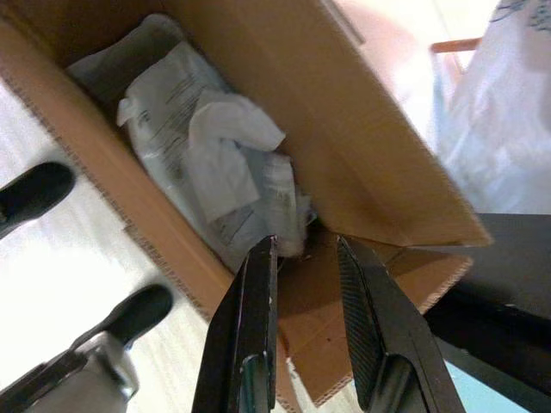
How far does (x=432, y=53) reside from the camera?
74.6 centimetres

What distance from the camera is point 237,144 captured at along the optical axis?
457 mm

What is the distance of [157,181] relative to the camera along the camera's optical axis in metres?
0.409

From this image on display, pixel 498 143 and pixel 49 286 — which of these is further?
pixel 49 286

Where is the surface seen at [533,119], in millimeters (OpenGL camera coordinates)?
(324, 104, -439)

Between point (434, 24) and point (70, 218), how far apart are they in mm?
857

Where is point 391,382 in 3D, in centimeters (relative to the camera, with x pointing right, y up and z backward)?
(2.3, -3.6, -6.9)

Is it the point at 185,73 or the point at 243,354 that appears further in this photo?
the point at 185,73

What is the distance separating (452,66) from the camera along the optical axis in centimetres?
74.2

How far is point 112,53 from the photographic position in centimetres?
45.0

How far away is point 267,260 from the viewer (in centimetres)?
9.3

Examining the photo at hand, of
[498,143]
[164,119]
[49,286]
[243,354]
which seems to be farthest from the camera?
[49,286]

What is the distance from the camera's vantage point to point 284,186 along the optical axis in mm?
463

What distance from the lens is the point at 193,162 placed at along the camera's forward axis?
42.7 centimetres

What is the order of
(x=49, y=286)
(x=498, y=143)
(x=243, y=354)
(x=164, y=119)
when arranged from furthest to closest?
(x=49, y=286), (x=498, y=143), (x=164, y=119), (x=243, y=354)

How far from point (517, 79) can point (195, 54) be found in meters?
0.425

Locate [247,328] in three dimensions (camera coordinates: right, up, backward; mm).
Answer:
(-6, -26, -71)

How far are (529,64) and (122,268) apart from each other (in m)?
0.751

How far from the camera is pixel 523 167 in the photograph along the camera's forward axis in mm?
463

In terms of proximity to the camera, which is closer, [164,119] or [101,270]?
[164,119]

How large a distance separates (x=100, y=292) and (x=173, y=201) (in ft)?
1.341

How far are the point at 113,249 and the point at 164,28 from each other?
444mm
